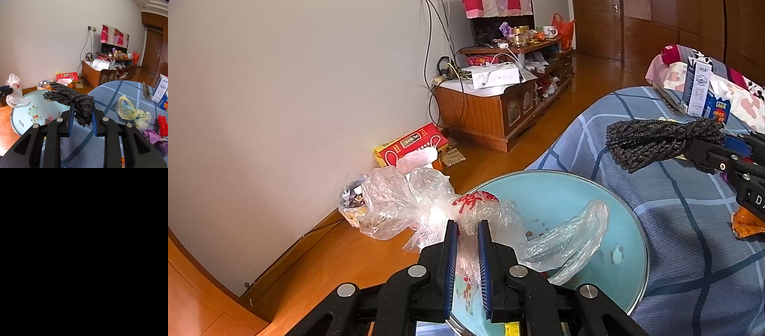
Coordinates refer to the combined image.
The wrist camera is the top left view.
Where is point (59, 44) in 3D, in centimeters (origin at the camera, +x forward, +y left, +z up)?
(111.2, 37.7, 61.8)

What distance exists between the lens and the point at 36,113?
1.055 ft

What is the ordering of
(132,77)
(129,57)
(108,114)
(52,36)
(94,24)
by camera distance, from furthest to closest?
(132,77)
(129,57)
(94,24)
(52,36)
(108,114)

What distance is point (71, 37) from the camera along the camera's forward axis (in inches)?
45.05

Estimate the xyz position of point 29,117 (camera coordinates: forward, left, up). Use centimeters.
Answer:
(28.4, 25.0, -15.8)

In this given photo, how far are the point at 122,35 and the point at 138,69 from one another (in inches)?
83.10

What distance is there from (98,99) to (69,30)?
1237 millimetres

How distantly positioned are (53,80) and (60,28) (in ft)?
2.91

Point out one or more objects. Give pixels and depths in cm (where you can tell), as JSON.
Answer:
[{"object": "red rope coil", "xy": [163, 125]}, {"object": "milk carton", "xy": [162, 93]}, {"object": "yellow plastic bag", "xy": [127, 110], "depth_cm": 19.8}, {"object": "clear plastic bag", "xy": [15, 95]}, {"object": "basin", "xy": [17, 121], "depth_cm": 18.6}, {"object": "blue checked bedspread", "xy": [108, 93], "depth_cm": 30.1}]

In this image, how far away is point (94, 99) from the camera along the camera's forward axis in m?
0.27

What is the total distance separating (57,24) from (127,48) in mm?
1678

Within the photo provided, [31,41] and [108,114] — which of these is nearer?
[108,114]

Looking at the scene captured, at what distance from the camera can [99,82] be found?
4.121 ft

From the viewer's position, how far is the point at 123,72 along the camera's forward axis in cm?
157.2

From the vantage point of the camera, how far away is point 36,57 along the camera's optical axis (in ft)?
3.33

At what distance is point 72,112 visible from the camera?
0.09m

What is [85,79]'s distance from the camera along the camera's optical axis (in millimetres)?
1537

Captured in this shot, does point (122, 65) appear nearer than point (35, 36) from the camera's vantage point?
No
